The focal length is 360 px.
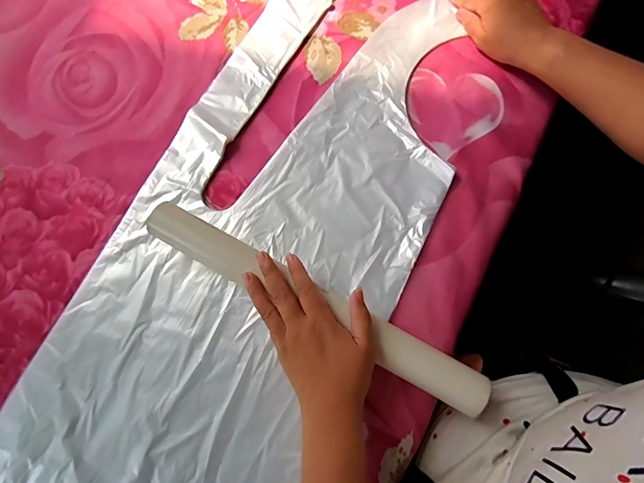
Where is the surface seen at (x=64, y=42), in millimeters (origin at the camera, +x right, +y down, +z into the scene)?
(-325, -251, 450)

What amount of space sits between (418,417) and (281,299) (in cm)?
18.5

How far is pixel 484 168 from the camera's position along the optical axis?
0.40 metres

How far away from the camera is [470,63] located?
16.81 inches

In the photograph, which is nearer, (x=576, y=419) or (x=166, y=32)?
(x=576, y=419)

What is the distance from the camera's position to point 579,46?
1.166 feet

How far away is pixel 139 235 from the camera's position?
393mm

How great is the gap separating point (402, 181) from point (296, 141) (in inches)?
5.09

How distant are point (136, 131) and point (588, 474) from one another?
0.51 m

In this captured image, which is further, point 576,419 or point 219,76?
point 219,76

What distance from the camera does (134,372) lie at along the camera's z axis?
35.8 cm

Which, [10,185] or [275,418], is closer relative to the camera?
[275,418]

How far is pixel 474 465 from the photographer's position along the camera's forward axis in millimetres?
321

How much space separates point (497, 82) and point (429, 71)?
8.0cm

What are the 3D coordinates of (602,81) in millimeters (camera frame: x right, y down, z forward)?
(271, -155, 343)

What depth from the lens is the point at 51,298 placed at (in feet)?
1.25

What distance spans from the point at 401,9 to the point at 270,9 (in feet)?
0.54

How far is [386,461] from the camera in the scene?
13.40 inches

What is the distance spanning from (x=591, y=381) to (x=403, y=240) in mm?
238

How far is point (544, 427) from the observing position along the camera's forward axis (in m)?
0.26

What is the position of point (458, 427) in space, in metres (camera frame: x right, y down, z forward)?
(0.136, 0.185, 0.353)

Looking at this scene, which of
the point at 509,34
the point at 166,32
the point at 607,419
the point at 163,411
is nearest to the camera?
the point at 607,419

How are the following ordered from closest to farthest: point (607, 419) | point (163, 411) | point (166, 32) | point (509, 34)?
point (607, 419) → point (163, 411) → point (509, 34) → point (166, 32)
